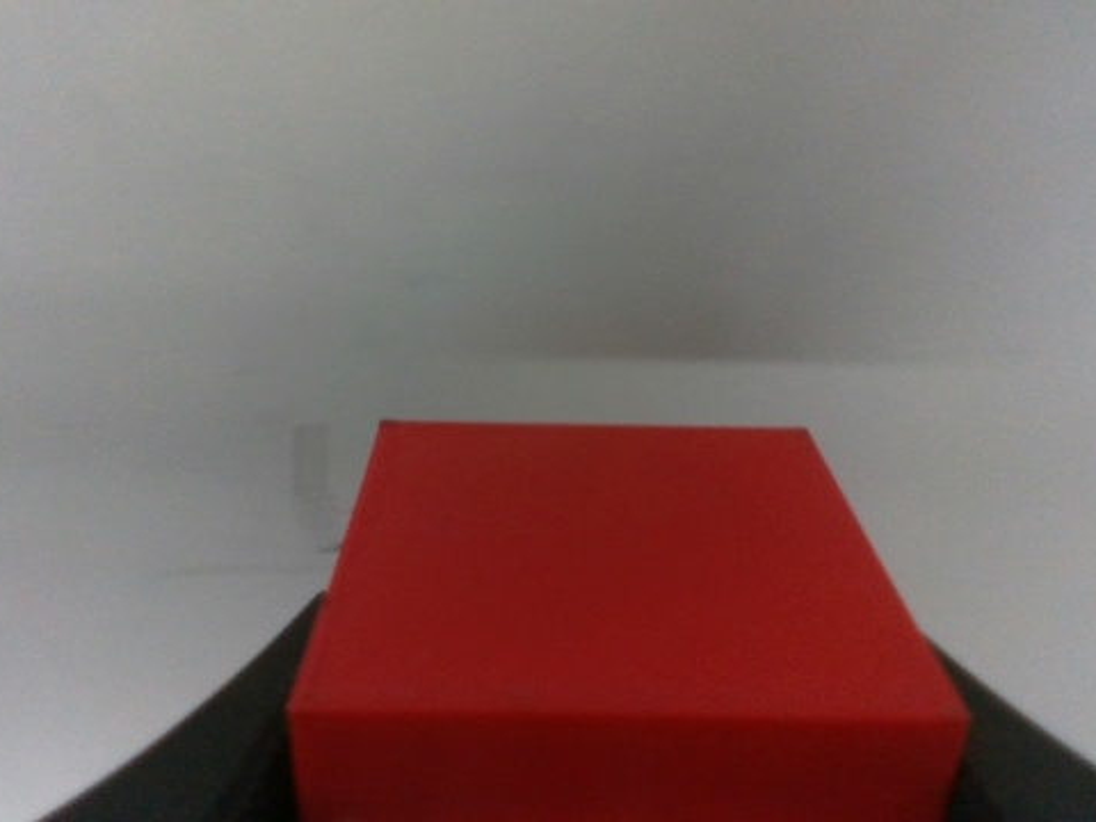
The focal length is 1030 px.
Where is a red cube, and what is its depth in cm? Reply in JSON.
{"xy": [615, 647], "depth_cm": 8.5}
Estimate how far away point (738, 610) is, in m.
0.092
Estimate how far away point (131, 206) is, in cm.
16.8
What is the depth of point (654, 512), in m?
0.107
